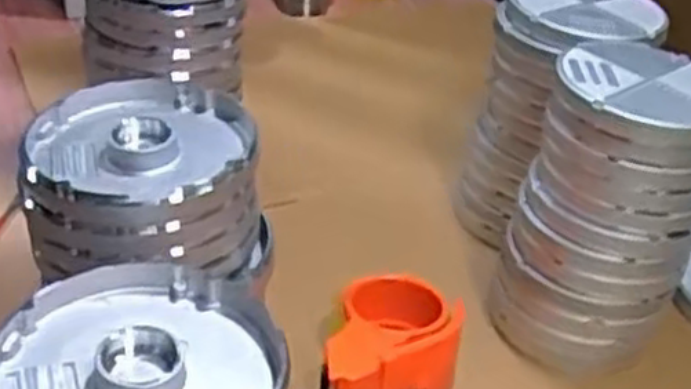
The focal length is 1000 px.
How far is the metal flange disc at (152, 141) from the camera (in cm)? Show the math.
Edges: (20, 144), (258, 144)
Physical span: about 14.4 cm
Span in the image = 258 - 20 = 238 px
Distance = focal length * physical span / span in the image = 1000 * 14.4 / 238 = 60.5 cm
